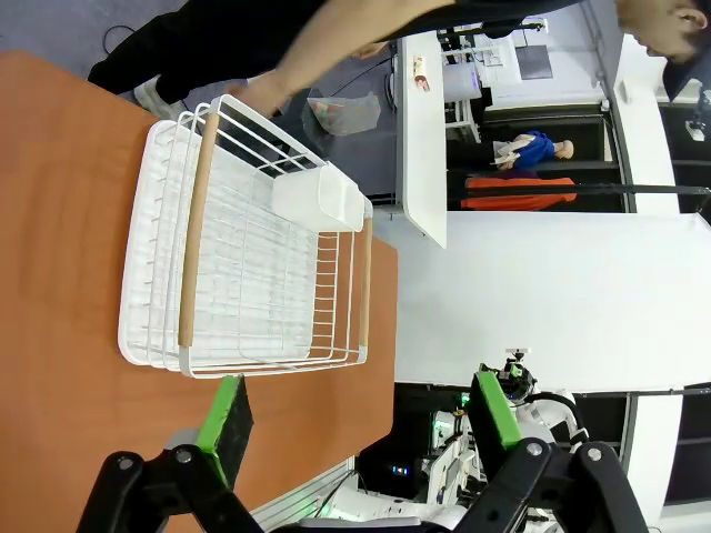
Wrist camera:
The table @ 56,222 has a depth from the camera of 34cm.
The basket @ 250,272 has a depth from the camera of 64cm.
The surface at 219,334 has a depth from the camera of 56cm.
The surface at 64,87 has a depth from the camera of 33cm.
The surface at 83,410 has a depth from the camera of 36cm.
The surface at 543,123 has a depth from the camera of 474cm.
